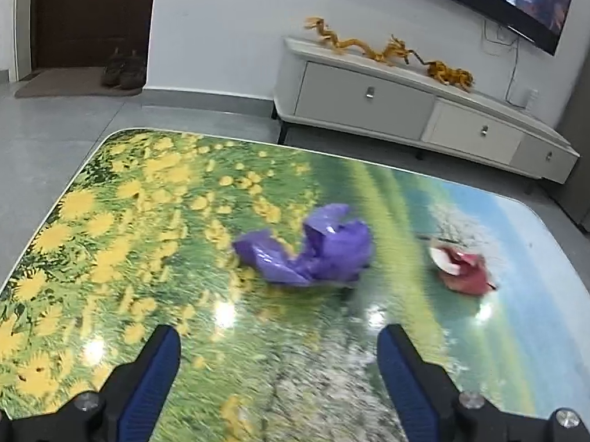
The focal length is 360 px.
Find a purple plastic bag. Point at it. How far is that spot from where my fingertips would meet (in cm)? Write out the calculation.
Where the fingertips would meet: pixel (278, 328), depth ~ 13.1 cm
Purple plastic bag: pixel (337, 248), depth ~ 21.2 cm
Ahead = object depth - fingertip depth = 21.2 - 13.1 = 8.1 cm
Right of the fingertips ~ 3.5 cm
Down from the fingertips ~ -2.7 cm
Total distance = sqrt(ahead**2 + right**2 + down**2) = sqrt(8.1**2 + 3.5**2 + (-2.7)**2) = 9.2 cm
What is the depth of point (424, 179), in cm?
41.5
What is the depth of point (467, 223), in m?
0.362
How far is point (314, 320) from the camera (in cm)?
22.8
